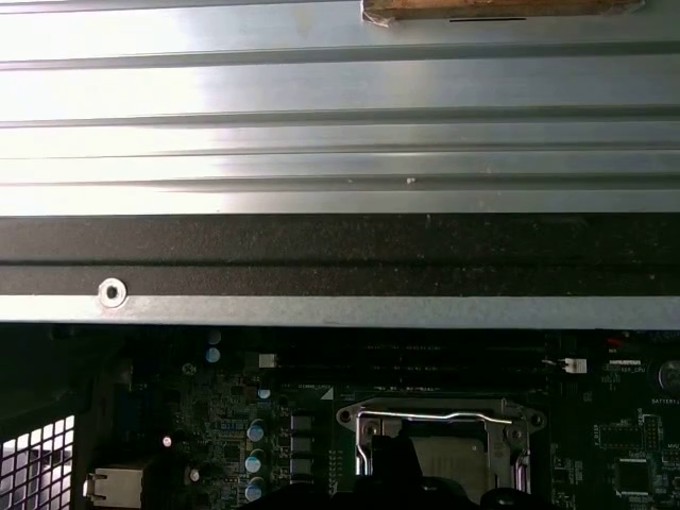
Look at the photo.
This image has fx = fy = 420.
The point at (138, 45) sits 26.6 cm from the camera.
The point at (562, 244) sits 6.6 cm from the camera.
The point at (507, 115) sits 24.6 cm from the camera.
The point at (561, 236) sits 6.6 cm from the camera.
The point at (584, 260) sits 6.6 cm from the camera.
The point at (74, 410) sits 18.1 cm from the camera.
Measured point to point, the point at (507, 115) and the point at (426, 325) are 21.9 cm apart.
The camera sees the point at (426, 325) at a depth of 6.8 cm.
